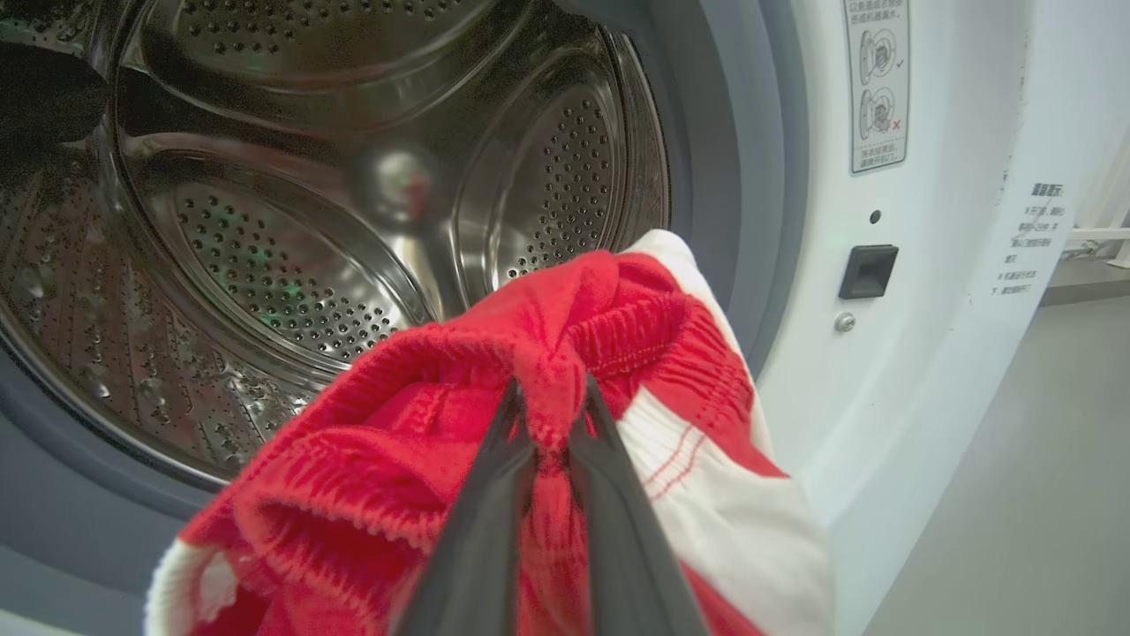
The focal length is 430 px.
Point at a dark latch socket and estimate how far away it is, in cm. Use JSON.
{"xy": [867, 270], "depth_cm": 17.3}
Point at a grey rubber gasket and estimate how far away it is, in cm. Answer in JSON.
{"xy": [734, 176], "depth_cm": 14.4}
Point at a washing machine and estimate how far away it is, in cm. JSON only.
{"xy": [927, 354], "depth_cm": 18.5}
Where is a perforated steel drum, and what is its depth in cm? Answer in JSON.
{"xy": [265, 221], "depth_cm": 43.8}
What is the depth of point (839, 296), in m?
0.18
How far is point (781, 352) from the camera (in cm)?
18.3
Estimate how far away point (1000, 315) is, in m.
0.18
